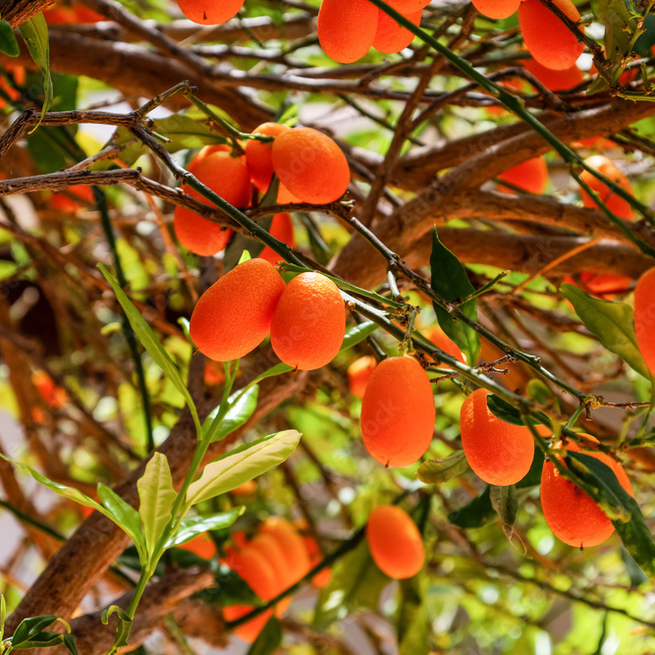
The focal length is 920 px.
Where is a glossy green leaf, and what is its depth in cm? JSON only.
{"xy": [452, 293], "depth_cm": 31.1}
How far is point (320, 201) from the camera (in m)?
0.35
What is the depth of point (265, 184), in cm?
37.5
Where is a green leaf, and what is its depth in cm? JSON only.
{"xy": [151, 343], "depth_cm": 31.6}
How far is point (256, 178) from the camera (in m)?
0.37
